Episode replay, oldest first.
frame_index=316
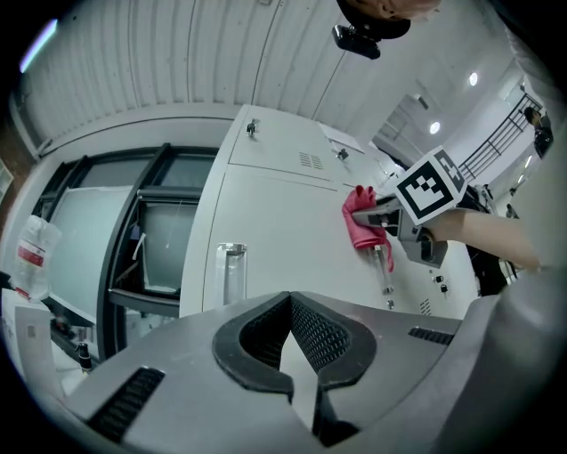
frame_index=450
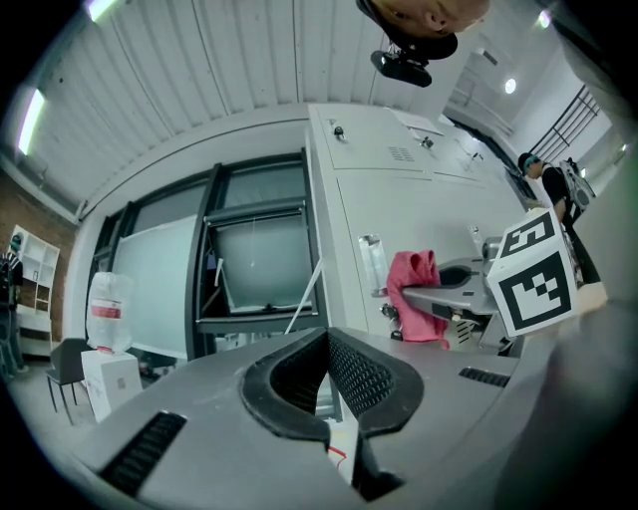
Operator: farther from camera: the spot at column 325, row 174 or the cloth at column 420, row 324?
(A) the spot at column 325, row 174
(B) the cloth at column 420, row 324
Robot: A
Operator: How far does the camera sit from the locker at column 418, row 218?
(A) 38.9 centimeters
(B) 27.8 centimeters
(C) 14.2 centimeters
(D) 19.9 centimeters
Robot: B
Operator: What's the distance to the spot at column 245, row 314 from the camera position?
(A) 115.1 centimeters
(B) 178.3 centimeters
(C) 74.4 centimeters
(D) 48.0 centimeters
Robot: A
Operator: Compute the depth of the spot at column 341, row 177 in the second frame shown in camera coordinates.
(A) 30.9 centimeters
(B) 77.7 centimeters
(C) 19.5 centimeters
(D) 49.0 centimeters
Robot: A
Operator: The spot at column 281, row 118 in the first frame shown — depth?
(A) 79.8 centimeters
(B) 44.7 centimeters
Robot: B
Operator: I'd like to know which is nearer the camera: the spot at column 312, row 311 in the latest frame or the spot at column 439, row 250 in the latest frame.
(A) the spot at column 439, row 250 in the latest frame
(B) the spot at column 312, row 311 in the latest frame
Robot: A
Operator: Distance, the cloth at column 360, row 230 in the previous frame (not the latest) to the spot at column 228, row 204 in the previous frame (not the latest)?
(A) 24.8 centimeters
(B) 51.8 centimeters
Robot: A
